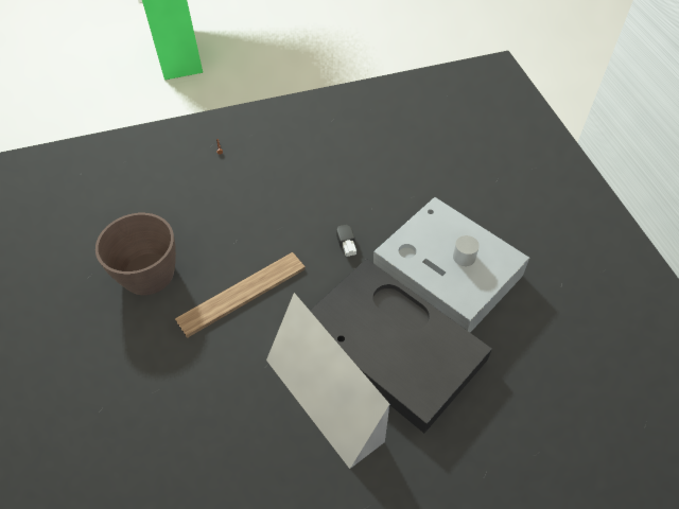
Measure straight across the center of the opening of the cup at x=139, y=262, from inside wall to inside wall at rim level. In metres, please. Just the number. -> 0.072
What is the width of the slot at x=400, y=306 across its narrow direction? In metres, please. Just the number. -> 0.032
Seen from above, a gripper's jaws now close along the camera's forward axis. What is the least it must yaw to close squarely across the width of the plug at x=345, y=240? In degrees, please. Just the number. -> 76
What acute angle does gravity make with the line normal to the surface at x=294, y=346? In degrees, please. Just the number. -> 65
